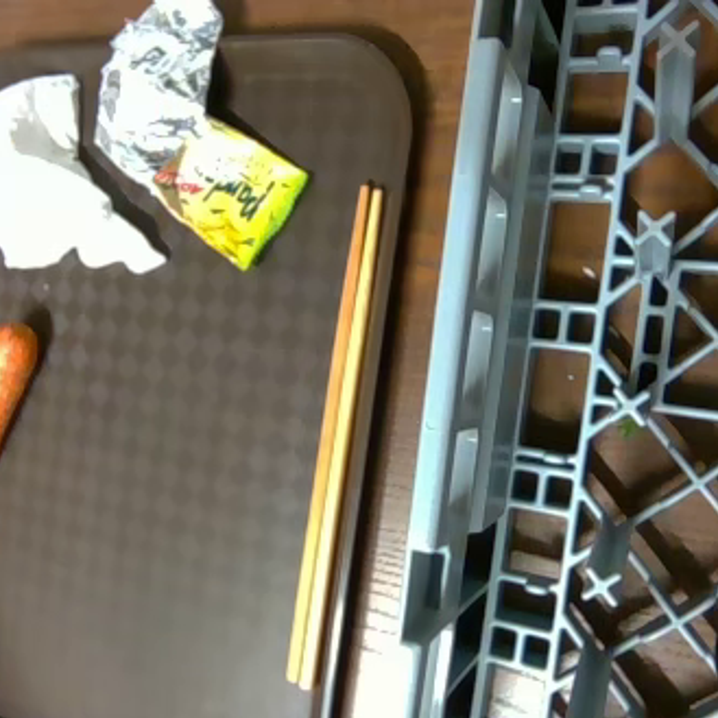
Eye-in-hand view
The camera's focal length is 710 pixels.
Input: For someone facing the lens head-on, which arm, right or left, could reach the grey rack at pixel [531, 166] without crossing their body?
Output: Left.
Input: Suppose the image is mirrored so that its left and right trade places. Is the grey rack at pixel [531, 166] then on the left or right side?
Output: Left.
